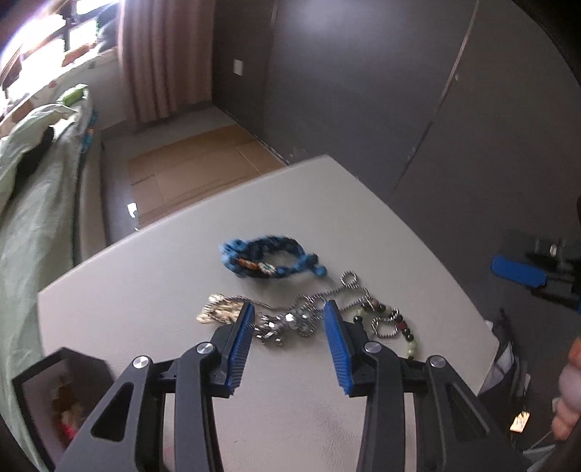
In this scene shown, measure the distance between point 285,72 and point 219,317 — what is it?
92.4cm

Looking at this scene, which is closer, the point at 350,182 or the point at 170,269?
the point at 170,269

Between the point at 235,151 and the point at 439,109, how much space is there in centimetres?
91.5

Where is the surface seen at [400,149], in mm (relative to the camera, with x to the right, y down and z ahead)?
(307, -274, 523)

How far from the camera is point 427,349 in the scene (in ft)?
0.555

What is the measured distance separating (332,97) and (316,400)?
0.780m

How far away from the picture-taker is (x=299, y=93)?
70.4 cm

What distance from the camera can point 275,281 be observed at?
19.1cm

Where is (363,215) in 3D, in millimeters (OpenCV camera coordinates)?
(85, -38, 248)

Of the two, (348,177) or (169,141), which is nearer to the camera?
(348,177)

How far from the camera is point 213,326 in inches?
6.35

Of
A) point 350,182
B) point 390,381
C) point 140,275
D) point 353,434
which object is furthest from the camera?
point 350,182

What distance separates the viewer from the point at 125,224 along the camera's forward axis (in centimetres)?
70.1

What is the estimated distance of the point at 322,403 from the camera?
0.139 meters

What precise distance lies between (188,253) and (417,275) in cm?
23.4

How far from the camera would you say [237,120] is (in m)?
1.171

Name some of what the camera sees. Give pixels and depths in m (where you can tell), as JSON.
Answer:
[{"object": "dark bead bracelet", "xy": [394, 327]}, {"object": "white table", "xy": [153, 291], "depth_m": 0.166}, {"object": "gold pendant", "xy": [225, 310], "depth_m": 0.166}, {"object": "blue braided bracelet", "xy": [271, 256]}, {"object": "open black jewelry box", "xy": [55, 396]}]

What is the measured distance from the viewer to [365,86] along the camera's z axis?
49.3 cm
